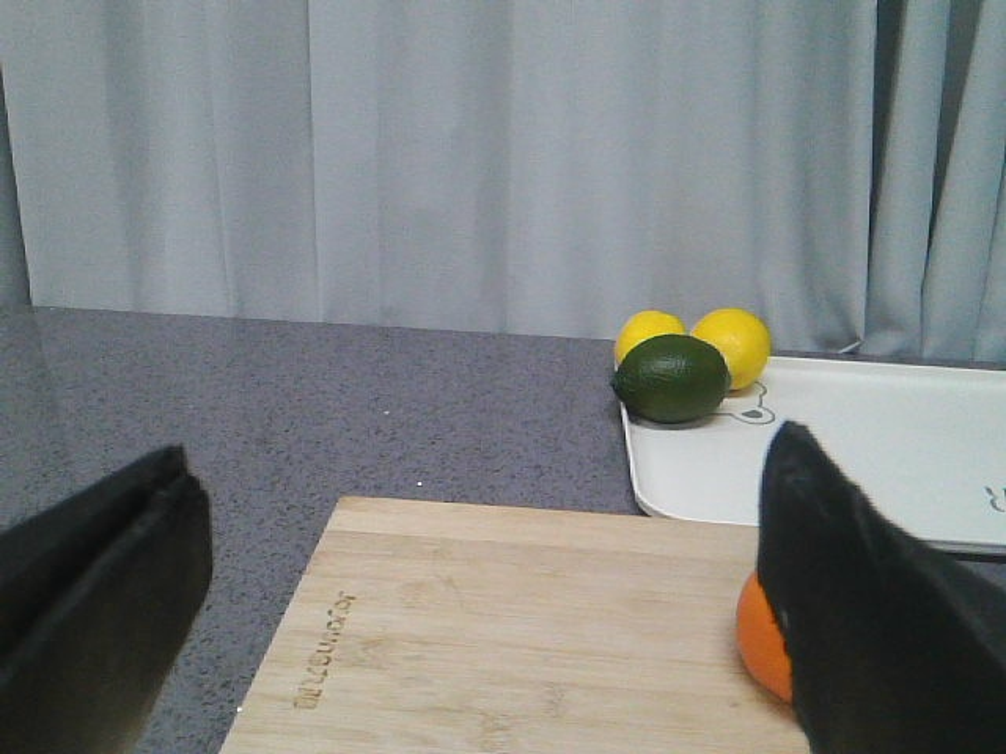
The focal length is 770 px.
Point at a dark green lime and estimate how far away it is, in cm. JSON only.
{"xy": [671, 380], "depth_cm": 56.1}
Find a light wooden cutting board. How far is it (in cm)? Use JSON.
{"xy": [448, 627], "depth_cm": 36.4}
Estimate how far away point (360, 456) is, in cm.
53.6
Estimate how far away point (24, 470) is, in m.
0.51
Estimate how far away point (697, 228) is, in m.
0.71
